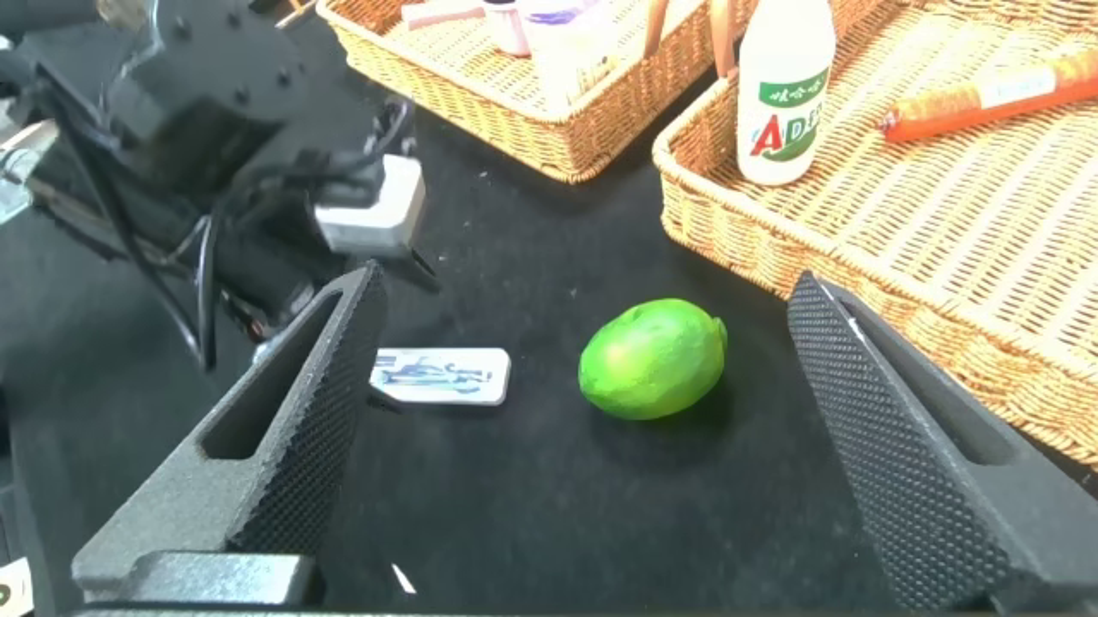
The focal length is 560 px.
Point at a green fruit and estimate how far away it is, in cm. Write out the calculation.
Pixel: (654, 353)
Endpoints: (591, 402), (717, 319)
Size in the image = √((717 − 591)² + (402 − 319)²) = 151 px
True size ≈ 8.2 cm
Depth = focal length × true size ÷ size in the image = 560 × 8.2 ÷ 151 = 30.4 cm
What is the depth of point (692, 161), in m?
0.386
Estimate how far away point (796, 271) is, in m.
0.320
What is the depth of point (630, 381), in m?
0.293
